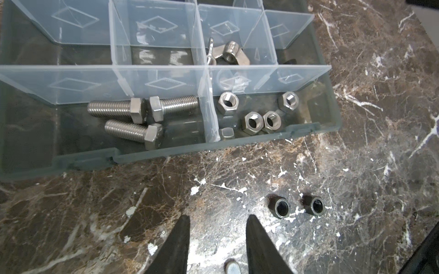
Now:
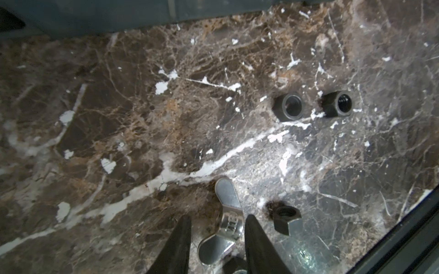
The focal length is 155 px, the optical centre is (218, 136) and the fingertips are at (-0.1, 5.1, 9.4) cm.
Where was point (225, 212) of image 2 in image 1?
out of view
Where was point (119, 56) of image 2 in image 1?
[170, 169]
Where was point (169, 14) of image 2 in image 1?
[205, 145]
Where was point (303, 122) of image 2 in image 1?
[290, 216]
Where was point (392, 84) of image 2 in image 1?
[352, 188]
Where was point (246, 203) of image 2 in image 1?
out of view
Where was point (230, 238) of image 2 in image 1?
out of view
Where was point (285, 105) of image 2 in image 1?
[276, 208]
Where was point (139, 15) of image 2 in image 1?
[186, 146]
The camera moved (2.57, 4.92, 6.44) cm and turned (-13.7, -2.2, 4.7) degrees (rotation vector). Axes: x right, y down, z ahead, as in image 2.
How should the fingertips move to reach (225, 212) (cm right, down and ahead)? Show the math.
In image 1: out of view, so can't triangulate
Depth ≈ 10.9 cm
Right of the camera ≈ 0.5 cm
Down from the camera ≈ 5.0 cm
Offset = (right, down, depth) − fingertips = (0.5, 5.0, 10.9) − (-0.1, 5.1, 9.4) = (0.6, -0.1, 1.5) cm
Between the fingers? maybe
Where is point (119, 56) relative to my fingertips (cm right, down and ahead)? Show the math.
In image 1: (170, 169)
Lens distortion: small, but non-square pixels can throw off triangulation
Depth ≈ 10.8 cm
Right of the camera ≈ -6.9 cm
Down from the camera ≈ -5.2 cm
Offset = (right, down, depth) − fingertips = (-6.9, -5.2, 10.8) − (-0.1, 5.1, 9.4) = (-6.8, -10.3, 1.4) cm
Between the fingers? no
